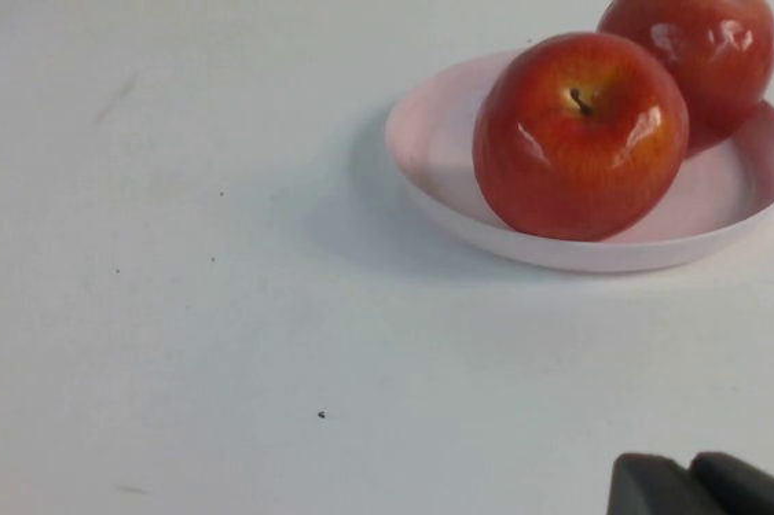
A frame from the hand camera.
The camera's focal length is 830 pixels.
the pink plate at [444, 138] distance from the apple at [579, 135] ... 13 centimeters
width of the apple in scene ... 8 centimeters
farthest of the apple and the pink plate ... the pink plate
